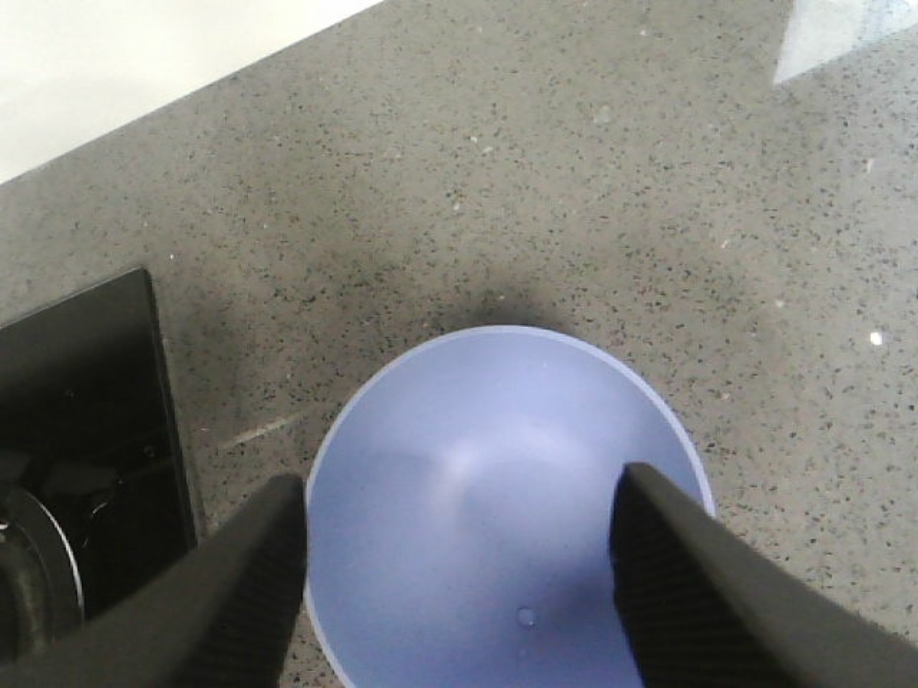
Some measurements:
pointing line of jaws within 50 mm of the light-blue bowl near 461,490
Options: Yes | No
No
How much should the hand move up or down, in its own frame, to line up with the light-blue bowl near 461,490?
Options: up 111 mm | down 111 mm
down 111 mm
